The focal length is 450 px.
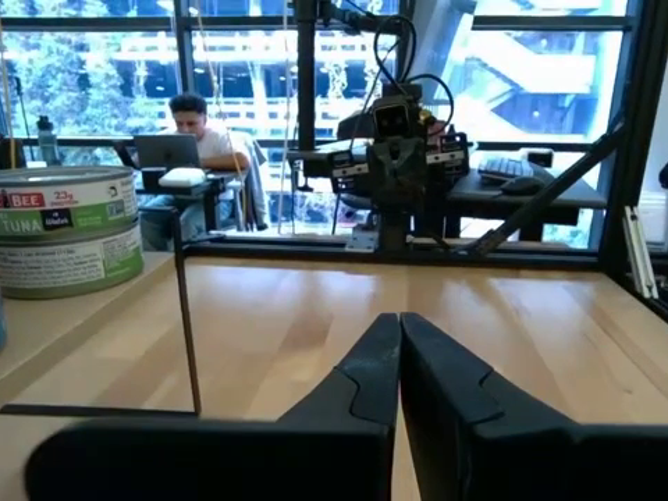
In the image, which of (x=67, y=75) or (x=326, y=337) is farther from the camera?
(x=67, y=75)

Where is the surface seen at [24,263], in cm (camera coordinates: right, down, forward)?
(-16.7, 0.7, 25.1)

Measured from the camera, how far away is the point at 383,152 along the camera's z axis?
1.860 ft

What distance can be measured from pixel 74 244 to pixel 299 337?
0.30 meters

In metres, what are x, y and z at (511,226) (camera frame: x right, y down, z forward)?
(0.288, -0.039, 0.715)

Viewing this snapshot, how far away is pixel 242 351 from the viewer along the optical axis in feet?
1.59

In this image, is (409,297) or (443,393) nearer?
(443,393)

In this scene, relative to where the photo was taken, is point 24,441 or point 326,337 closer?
point 24,441

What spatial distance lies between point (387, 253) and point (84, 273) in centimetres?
53.2

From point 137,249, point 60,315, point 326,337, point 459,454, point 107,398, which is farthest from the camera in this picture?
point 326,337

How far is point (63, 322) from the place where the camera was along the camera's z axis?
0.24 meters

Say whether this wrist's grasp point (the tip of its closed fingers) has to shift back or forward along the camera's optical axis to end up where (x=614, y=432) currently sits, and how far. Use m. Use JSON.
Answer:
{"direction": "back", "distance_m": 0.075}

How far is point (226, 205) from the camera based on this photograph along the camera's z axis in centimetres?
253.4

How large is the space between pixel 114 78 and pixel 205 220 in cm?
137.9

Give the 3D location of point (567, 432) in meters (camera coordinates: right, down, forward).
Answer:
(0.021, 0.016, 0.039)

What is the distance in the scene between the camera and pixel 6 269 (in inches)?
9.94

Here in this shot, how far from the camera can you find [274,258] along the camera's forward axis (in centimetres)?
77.8

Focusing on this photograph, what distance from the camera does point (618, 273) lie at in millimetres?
687

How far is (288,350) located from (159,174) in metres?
1.85

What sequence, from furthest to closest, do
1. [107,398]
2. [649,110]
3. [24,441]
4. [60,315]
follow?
[649,110] → [107,398] → [24,441] → [60,315]

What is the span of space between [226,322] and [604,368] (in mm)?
421

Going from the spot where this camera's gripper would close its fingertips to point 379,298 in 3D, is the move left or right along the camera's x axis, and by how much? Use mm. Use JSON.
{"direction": "right", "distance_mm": 47}

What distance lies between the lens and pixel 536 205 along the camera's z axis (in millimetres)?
700

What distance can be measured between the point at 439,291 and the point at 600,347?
0.715ft

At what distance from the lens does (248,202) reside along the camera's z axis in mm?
2583

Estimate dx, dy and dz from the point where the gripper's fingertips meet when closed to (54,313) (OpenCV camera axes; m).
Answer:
(-0.163, 0.013, 0.136)

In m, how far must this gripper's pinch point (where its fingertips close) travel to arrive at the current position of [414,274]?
0.60
